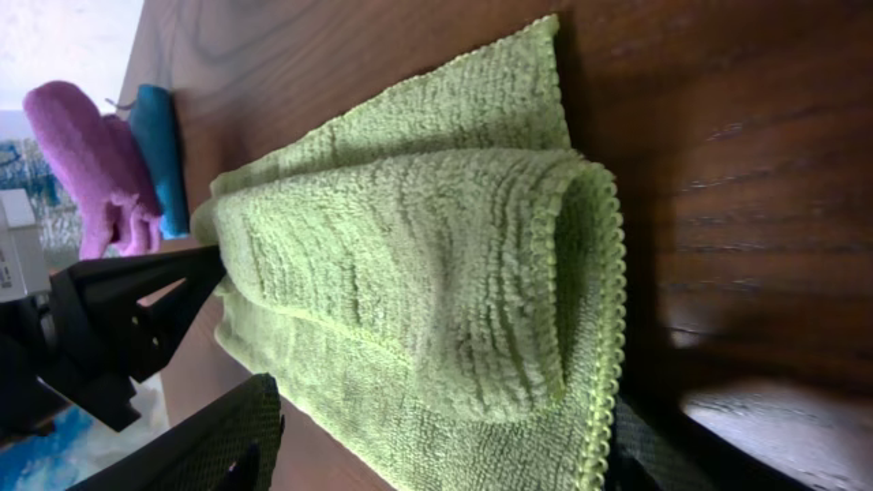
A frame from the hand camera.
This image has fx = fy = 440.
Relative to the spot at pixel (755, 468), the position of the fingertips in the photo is higher.
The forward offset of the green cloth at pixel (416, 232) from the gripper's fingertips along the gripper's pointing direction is 1 in.
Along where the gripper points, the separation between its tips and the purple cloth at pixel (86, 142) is 12 in.
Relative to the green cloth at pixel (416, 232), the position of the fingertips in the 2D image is lower.
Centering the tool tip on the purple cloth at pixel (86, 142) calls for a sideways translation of 12 in left.
